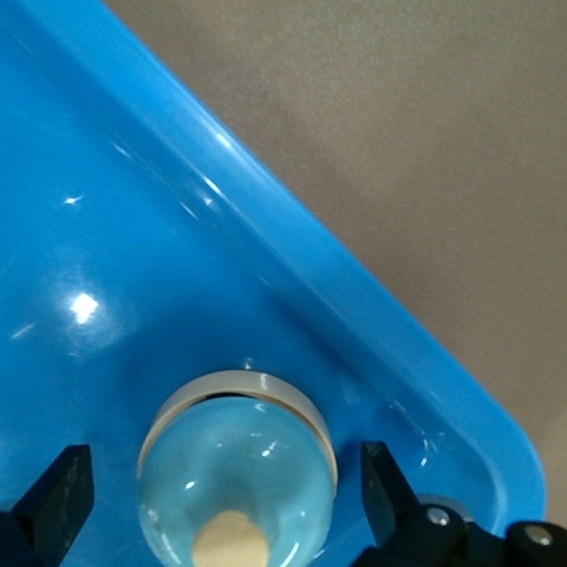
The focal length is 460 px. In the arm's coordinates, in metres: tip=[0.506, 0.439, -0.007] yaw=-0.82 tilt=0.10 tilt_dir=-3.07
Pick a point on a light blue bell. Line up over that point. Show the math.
Light blue bell: pixel (236, 477)
Going straight down, the gripper lands at: (226, 451)
Offset right in the image ≈ 0.007 m
Offset up in the image ≈ 0.017 m, ignoring height (the point only appears below the landing spot because of the viewpoint)
Image right, in the arm's axes = (cos(yaw), sin(yaw)) = (cos(-0.82), sin(-0.82)) = (0.682, -0.731)
Image up, in the arm's axes = (-sin(yaw), cos(yaw)) = (0.731, 0.682)
Move = offset right × image right + offset up × image up = 0.007 × (0.682, -0.731) + 0.017 × (0.731, 0.682) = (0.017, 0.006) m
New position = tip + move = (0.506, 0.439) + (0.017, 0.006) = (0.523, 0.445) m
Length of the move = √(0.017² + 0.006²) = 0.018 m
Already lined up (within 0.02 m)? 0.018 < 0.02, so yes
